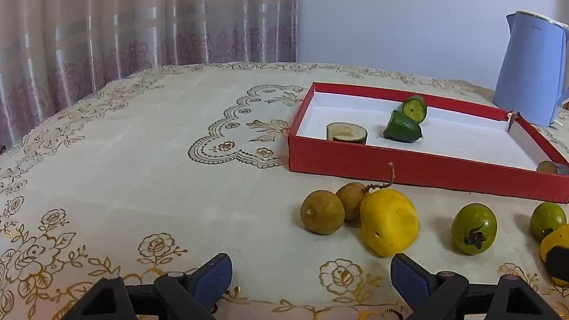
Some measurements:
Input: Width of the speckled yellow-brown round fruit near column 322, row 208 please. Round it. Tell me briefly.
Output: roughly 3 cm
Input: Kindly provide the distance between the yellow fruit near column 389, row 221 and the red tray near column 468, row 150. Round it. Tell me briefly.
Output: I get 21 cm.
Input: Quick one: depth of the yellow fruit near column 389, row 221? Round it. Tell me briefly.
Output: It's about 17 cm away.
